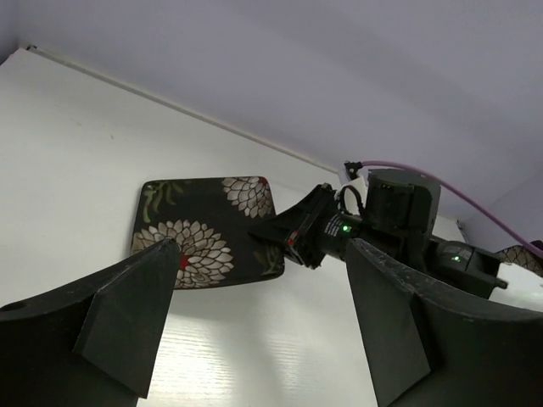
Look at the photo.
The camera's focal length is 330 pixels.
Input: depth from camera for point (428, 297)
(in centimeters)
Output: about 8.0 centimeters
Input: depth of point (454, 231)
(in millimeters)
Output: about 937 millimeters
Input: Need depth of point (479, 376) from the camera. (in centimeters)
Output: about 5.8 centimeters
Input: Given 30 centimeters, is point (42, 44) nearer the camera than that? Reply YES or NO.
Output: NO
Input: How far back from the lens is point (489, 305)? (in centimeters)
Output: about 7.3 centimeters
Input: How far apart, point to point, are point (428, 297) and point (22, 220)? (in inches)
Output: about 17.3 inches
